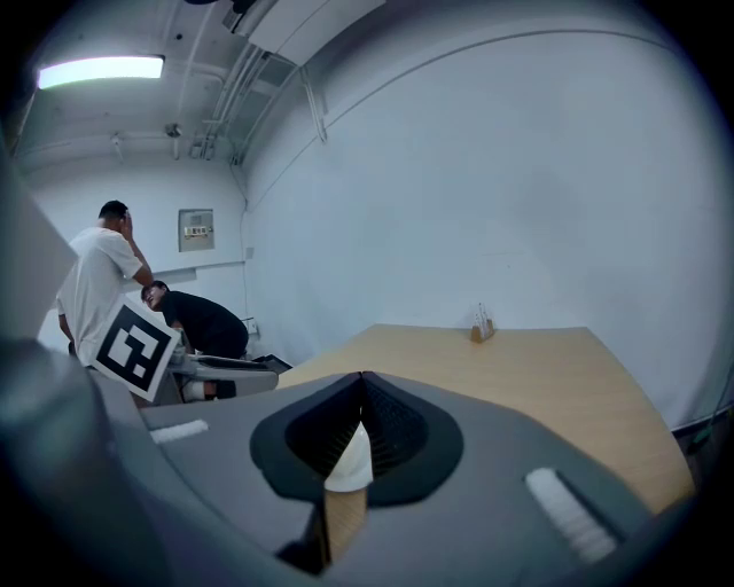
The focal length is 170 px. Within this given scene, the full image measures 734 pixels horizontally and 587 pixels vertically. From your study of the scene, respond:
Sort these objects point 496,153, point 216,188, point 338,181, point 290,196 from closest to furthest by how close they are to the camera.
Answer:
1. point 496,153
2. point 338,181
3. point 290,196
4. point 216,188

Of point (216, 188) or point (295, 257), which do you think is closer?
point (295, 257)

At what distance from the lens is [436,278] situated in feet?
2.359

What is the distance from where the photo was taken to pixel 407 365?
19.85 inches

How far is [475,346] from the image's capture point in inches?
20.21

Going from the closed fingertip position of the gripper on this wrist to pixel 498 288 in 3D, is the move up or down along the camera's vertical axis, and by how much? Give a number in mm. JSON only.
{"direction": "up", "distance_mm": 64}

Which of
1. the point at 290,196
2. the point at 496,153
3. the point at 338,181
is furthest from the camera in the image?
the point at 290,196

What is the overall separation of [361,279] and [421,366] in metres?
0.600

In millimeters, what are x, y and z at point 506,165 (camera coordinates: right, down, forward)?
(525, -469, 454)

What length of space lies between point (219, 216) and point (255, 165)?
78.1cm

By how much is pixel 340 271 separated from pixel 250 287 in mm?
1718

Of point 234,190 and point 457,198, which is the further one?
point 234,190

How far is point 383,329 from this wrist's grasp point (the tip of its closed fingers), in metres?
0.769

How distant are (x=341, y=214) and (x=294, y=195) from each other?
0.594m

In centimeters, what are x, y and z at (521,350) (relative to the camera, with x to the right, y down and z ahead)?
(47.6, 18.1, 41.0)

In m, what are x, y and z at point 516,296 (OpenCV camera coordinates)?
(0.568, 0.019, 0.531)

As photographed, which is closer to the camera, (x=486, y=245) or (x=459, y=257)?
(x=486, y=245)

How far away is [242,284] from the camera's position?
6.589 ft

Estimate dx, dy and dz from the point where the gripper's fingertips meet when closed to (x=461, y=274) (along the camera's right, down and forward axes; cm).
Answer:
(39.8, -12.1, 54.4)

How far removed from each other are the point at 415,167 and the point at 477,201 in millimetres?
313

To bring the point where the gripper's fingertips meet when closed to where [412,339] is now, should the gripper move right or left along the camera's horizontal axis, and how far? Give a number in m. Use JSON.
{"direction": "right", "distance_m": 0.197}

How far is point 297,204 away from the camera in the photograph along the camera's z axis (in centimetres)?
122.6

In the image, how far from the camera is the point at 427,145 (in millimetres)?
608

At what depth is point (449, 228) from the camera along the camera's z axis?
0.646m

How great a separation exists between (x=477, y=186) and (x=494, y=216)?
0.135m

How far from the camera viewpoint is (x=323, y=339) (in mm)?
1314

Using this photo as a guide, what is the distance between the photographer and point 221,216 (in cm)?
175.4
